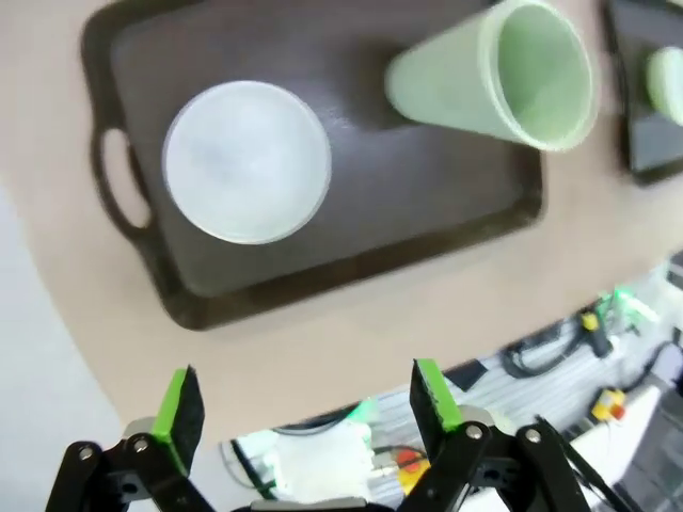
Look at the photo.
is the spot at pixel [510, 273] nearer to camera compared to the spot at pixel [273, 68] No.
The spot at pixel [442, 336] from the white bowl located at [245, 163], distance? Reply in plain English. I'd say 0.282 m.
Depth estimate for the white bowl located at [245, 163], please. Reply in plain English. It's roughly 0.300 m from the lens.
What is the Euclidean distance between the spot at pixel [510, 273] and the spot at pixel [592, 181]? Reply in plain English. My estimate is 0.169 m.
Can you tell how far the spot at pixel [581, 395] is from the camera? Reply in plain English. Roughly 0.792 m.
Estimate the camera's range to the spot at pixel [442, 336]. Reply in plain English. 0.423 m, roughly.
